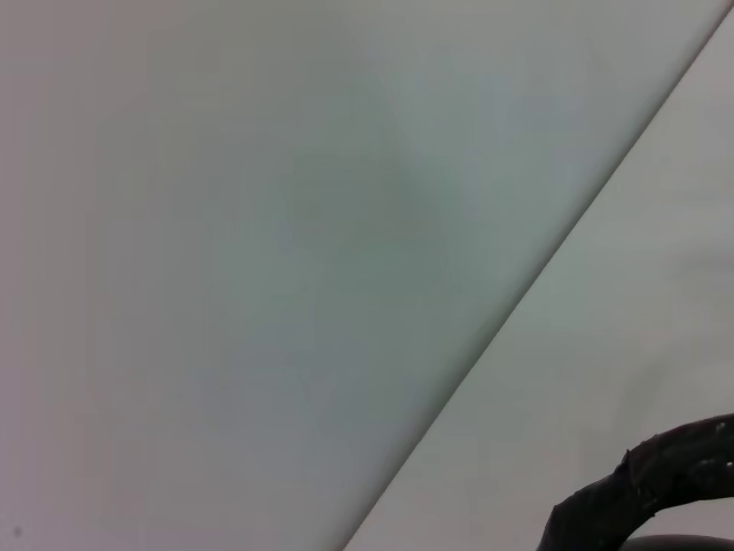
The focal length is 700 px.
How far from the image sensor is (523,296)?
0.459 meters

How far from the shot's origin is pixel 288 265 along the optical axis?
322 mm

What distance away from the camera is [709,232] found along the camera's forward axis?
432 millimetres

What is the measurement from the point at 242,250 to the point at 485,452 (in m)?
0.186

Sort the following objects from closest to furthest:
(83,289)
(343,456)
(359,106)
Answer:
(83,289)
(359,106)
(343,456)

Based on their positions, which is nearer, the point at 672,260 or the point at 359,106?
the point at 359,106

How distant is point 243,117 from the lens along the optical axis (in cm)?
28.4

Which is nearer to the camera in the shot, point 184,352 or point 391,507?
point 184,352

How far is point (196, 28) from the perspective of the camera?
25.9 cm

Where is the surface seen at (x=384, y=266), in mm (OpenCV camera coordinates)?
(14, -6, 370)

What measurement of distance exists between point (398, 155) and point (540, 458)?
0.178m

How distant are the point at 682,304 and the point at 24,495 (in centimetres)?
34.8

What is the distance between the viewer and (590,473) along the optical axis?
0.359 m

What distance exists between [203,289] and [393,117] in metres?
0.129

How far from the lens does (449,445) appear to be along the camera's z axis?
1.324 feet

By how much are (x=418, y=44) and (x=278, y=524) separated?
25.3 centimetres

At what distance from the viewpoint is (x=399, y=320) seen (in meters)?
0.391

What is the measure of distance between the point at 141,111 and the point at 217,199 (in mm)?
47

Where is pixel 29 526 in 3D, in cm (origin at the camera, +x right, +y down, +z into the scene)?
(-12.4, 9.3, 26.6)

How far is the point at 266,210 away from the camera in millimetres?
305

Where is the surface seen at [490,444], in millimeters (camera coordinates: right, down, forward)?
(73, 93, 393)

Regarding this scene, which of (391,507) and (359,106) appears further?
(391,507)

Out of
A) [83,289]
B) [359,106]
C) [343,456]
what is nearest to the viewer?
[83,289]
